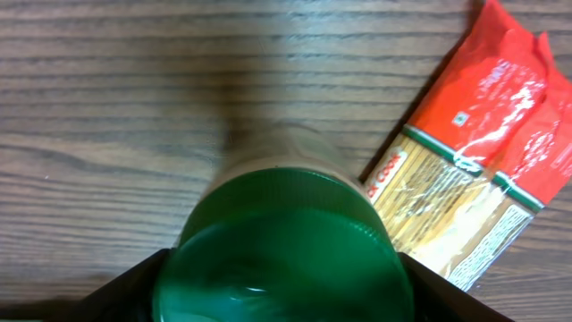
If I'm looking through this camera, how far away is the point at <446, 68>?
A) 0.29 meters
B) 0.14 meters
B) 0.14 meters
If I'm looking through this camera, how far away is the point at <560, 125>?
A) 0.22 meters
B) 0.12 meters
C) 0.06 meters
B) 0.12 meters
If I'm looking through this camera, how far away is the point at <237, 136>?
A) 0.20 meters
B) 0.14 meters
C) 0.28 meters
B) 0.14 meters
